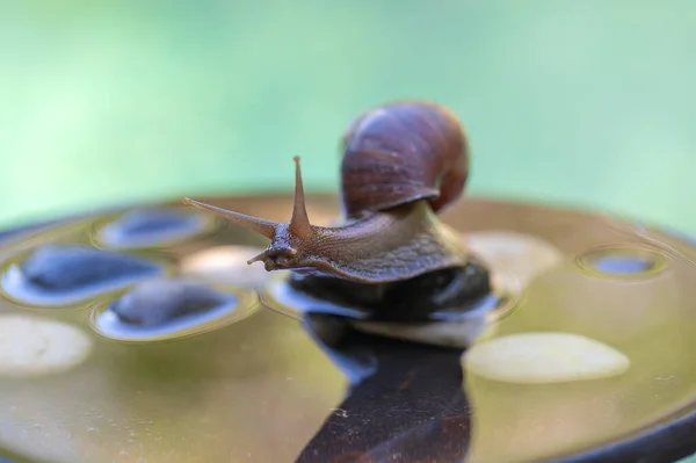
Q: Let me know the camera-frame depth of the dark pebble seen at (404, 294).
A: From the viewpoint of this photo, the dark pebble seen at (404, 294) is 38.2 cm away.
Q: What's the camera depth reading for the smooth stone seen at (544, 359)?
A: The smooth stone seen at (544, 359) is at a depth of 35.3 cm.
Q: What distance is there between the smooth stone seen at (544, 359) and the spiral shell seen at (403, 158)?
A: In the real scene, the smooth stone seen at (544, 359) and the spiral shell seen at (403, 158) are separated by 7.0 cm, point to point.
